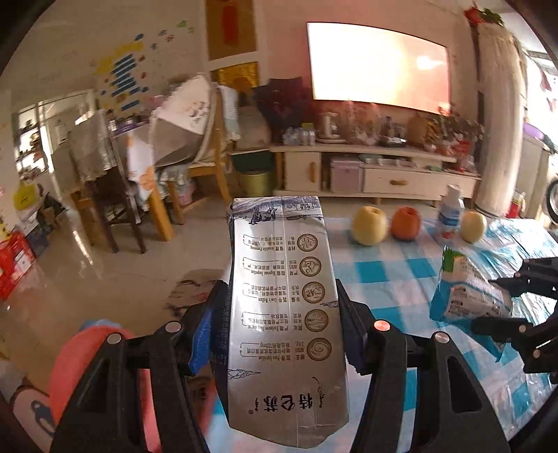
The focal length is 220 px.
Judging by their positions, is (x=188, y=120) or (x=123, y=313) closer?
(x=123, y=313)

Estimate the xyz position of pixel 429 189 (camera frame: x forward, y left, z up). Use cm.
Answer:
(134.0, -114.9, 31.7)

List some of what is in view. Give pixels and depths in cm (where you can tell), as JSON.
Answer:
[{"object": "small white bottle", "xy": [452, 209], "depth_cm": 35.3}, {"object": "orange fruit", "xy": [405, 223], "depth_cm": 40.3}, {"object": "silver milk carton", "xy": [283, 314], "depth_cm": 9.4}, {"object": "green waste bin", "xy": [256, 179], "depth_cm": 155.2}, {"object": "packet", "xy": [464, 289]}, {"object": "pink bin", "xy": [80, 366]}]

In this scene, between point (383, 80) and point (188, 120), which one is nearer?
point (188, 120)

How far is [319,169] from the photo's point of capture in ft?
4.631

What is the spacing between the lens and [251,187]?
159.6cm

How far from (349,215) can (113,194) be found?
1529 mm

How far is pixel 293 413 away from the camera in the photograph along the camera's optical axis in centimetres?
6.4

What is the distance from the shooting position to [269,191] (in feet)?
5.298

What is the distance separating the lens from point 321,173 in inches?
57.28

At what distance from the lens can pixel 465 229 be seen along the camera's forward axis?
1.259ft

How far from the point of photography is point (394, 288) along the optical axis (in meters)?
0.321

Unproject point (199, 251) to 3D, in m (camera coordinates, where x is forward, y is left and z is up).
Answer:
(1.198, 0.475, -0.122)

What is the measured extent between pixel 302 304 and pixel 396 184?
1.558 m

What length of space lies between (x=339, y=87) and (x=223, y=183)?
3.594 feet

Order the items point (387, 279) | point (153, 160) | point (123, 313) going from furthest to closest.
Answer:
point (153, 160) > point (123, 313) > point (387, 279)

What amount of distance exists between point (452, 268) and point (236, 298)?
16.0cm

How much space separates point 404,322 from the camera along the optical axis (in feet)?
0.855
